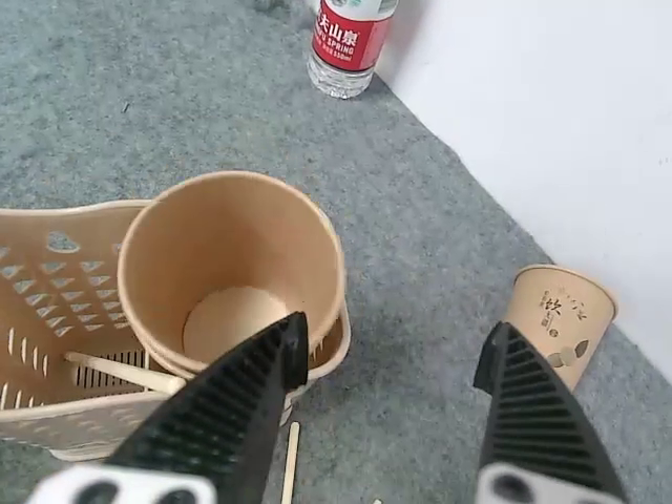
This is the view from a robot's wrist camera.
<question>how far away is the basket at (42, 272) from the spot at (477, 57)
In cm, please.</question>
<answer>Around 36.8 cm.</answer>
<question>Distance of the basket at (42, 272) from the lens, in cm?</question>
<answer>Around 22.4 cm.</answer>
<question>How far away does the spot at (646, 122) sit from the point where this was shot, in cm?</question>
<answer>Around 34.0 cm.</answer>
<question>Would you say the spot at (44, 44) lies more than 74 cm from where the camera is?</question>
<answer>No.</answer>
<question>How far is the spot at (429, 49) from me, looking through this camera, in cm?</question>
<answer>Around 44.4 cm.</answer>
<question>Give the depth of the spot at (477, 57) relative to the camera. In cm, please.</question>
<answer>Around 41.3 cm.</answer>
